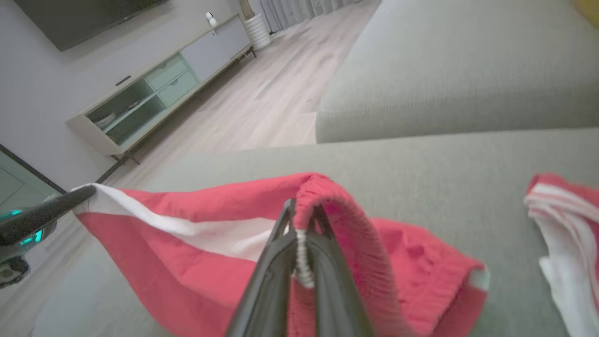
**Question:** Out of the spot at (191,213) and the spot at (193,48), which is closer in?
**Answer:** the spot at (191,213)

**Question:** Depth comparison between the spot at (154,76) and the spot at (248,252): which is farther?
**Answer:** the spot at (154,76)

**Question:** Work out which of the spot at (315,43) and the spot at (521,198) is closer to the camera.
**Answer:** the spot at (521,198)

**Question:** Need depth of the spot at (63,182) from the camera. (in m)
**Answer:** 1.71 m

